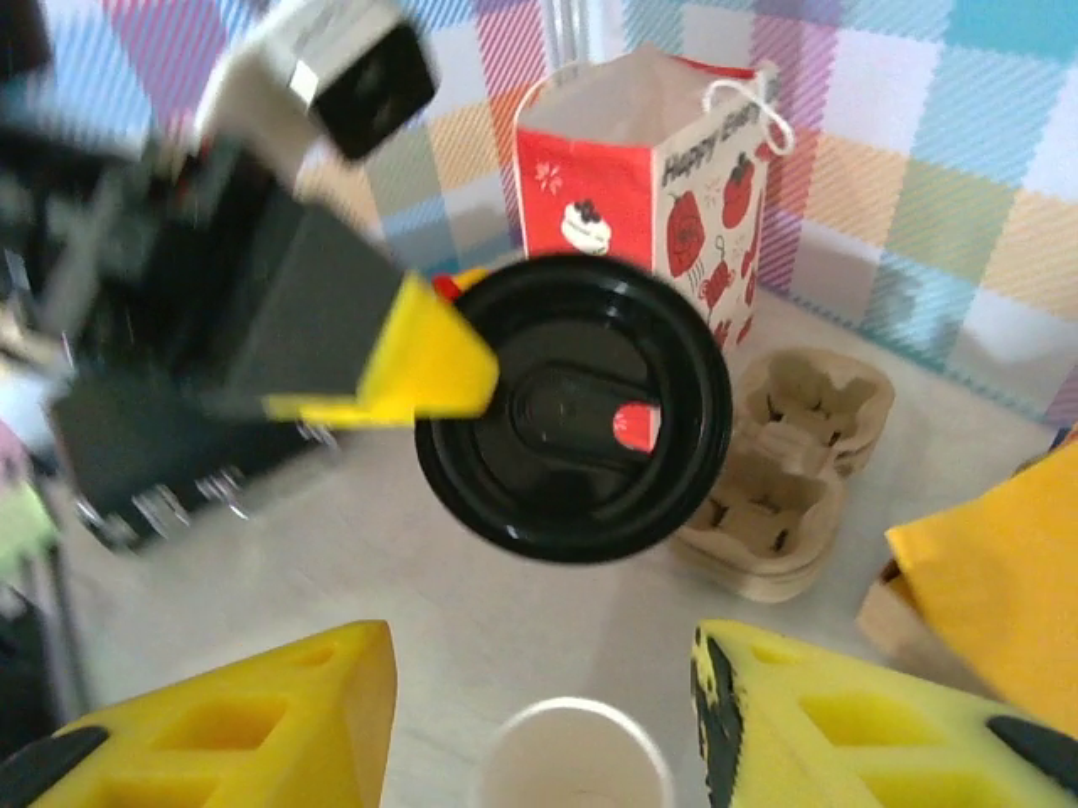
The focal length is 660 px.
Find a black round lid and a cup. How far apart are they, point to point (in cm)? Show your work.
Black round lid: at (593, 453), depth ~ 19.4 cm
Cup: at (566, 753), depth ~ 32.8 cm
Gap in the image plane ~ 15.9 cm
Depth gap = 32.8 - 19.4 = 13.4 cm
Distance = sqrt(gap in the image plane**2 + depth gap**2) = sqrt(15.9**2 + 13.4**2) = 20.8 cm
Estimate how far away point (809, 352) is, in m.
0.528
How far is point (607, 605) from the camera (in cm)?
47.2
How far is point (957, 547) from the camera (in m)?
0.417
